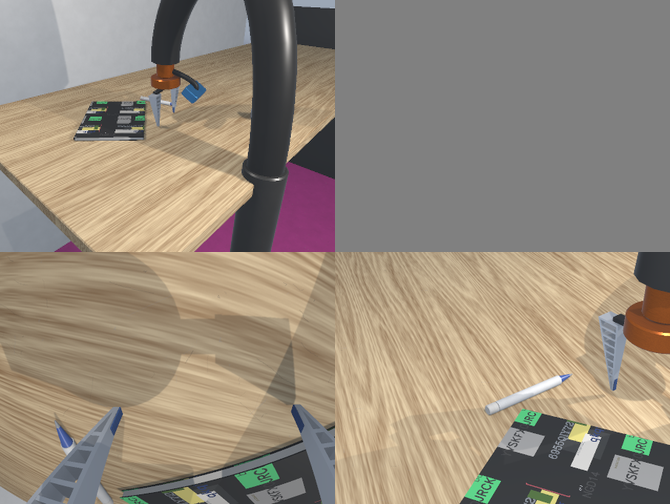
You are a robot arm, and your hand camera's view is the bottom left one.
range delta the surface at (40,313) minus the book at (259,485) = -3.6 cm
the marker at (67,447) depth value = 14.1 cm
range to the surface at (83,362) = 10.9 cm
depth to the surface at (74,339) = 10.3 cm
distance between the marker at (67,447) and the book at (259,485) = 15.4 cm
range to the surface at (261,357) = 9.0 cm
